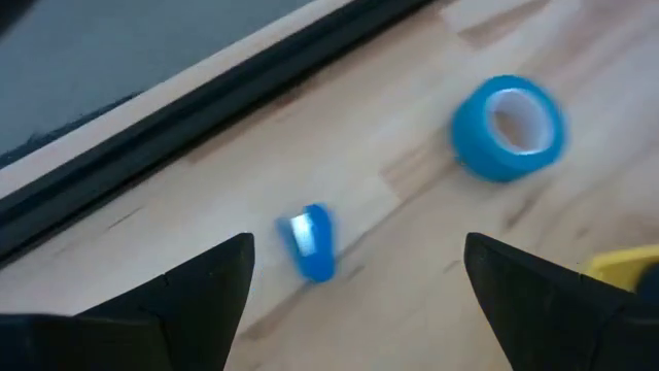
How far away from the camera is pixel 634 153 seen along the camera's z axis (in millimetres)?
231

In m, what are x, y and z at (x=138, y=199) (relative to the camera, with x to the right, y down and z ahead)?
(-0.101, 0.005, 0.172)

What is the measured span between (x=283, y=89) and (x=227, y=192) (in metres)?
0.071

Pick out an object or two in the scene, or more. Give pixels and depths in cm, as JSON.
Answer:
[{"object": "small blue stapler", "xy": [310, 242], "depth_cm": 16.5}]

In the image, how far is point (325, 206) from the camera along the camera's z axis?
187 mm

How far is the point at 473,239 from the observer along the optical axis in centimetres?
10.2

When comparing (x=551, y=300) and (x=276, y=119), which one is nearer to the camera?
(x=551, y=300)

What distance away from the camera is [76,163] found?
157 millimetres

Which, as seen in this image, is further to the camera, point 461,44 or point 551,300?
point 461,44

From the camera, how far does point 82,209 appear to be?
160 millimetres

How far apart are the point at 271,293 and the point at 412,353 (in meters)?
0.080

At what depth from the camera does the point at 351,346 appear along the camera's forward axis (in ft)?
0.557

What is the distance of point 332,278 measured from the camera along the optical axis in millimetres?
177

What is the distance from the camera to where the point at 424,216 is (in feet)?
0.638

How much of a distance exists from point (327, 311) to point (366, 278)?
0.087 feet

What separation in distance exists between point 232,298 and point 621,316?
0.271 feet

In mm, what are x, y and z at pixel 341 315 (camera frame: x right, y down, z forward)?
(5, 66, 173)

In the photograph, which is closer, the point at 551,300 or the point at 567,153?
the point at 551,300
